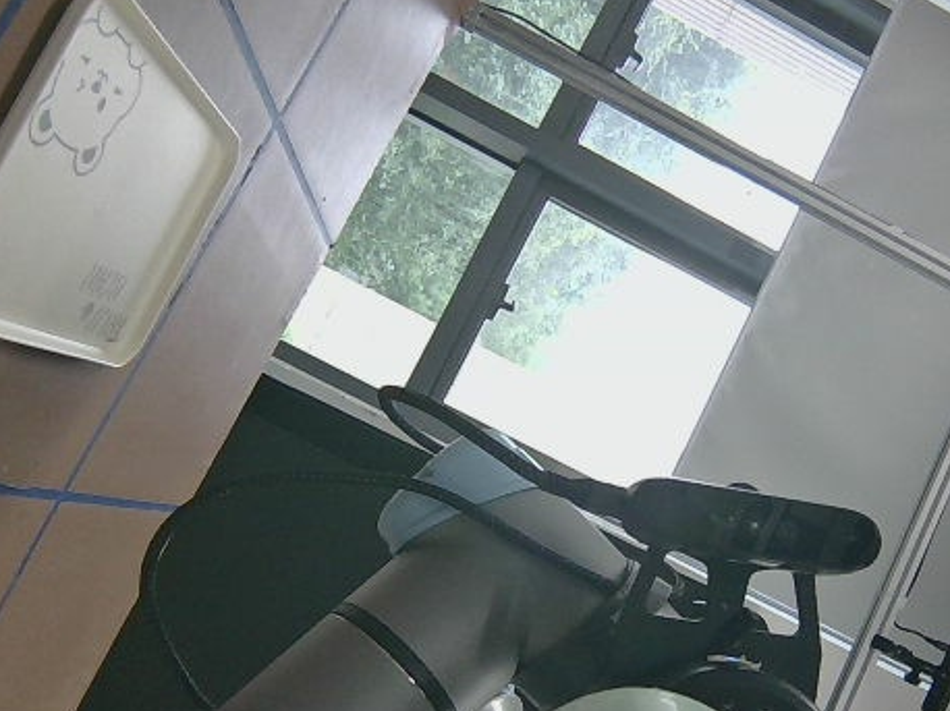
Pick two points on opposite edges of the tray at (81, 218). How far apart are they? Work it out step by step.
True size ≈ 22.4 cm
Edges: (15, 341), (171, 53)
Size in pixels = sqrt((171 - 15)^2 + (341 - 53)^2) = 328 px
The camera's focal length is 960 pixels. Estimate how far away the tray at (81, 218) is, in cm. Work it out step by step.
Distance from the camera = focal length * true size / size in pixels = 960 * 22.4 / 328 = 65.6 cm
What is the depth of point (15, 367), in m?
0.678
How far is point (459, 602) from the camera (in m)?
0.461
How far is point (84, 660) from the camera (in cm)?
115.7
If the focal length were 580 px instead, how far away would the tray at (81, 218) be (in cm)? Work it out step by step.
Distance from the camera = focal length * true size / size in pixels = 580 * 22.4 / 328 = 39.6 cm
